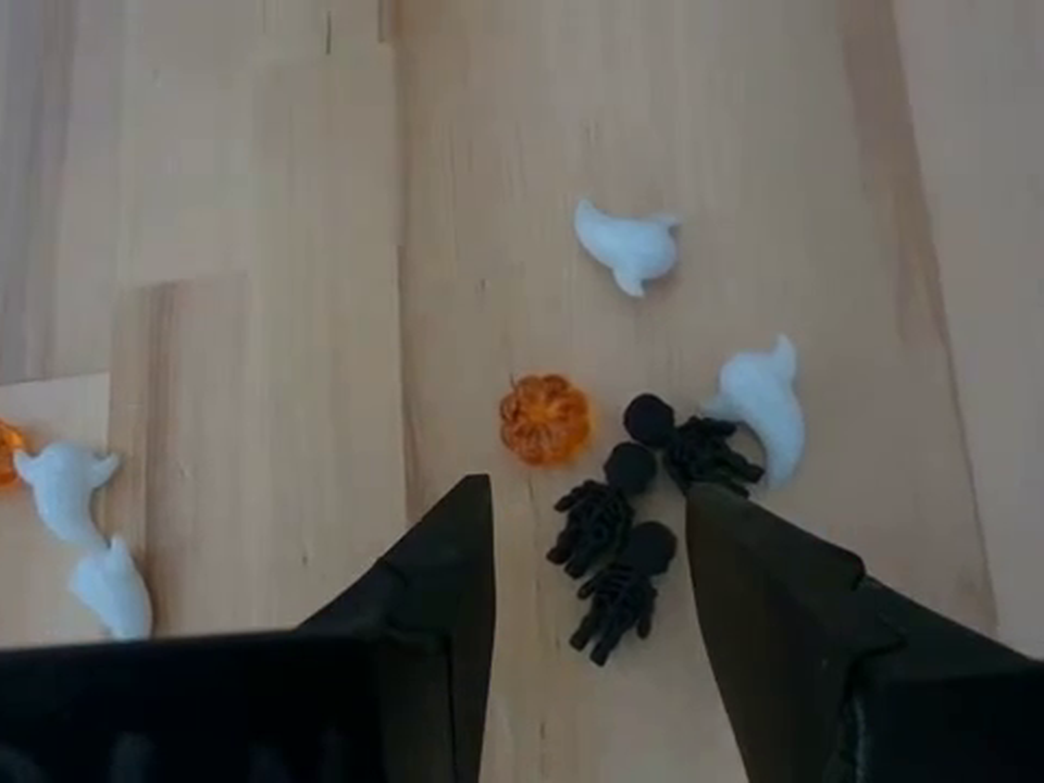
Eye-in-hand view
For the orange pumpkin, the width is 2.3 centimeters.
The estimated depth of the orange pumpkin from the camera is 17.3 centimeters.
